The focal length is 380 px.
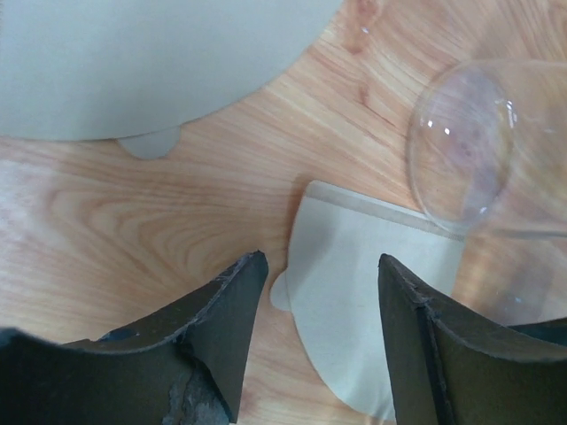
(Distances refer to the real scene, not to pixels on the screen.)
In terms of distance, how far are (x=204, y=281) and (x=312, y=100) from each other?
0.083m

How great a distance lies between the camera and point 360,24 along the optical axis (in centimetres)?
15.9

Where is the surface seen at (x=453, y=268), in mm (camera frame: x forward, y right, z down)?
(210, 97, 32)

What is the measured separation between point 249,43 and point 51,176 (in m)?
0.078

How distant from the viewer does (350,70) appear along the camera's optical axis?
0.160m

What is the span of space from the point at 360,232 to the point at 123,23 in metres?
0.121

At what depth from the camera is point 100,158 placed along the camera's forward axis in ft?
0.416

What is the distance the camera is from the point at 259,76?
0.471 ft

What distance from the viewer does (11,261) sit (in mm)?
121

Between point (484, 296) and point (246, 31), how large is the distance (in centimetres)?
20.2

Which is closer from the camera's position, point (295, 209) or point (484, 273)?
point (295, 209)

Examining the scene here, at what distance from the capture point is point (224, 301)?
0.319 ft

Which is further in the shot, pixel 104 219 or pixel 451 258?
pixel 451 258

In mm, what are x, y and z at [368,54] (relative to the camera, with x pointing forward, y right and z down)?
(163, 37, -68)

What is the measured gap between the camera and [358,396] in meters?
0.192

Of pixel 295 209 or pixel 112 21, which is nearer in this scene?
pixel 112 21

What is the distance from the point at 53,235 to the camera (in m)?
0.125
